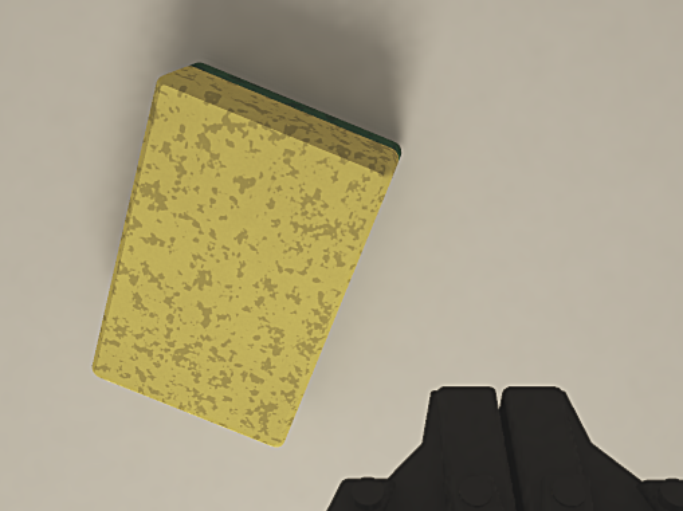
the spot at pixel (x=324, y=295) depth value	17.7 cm.
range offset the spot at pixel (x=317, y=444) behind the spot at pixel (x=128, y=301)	3.8 cm.
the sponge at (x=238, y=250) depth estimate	17.7 cm.
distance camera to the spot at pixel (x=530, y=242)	18.7 cm.
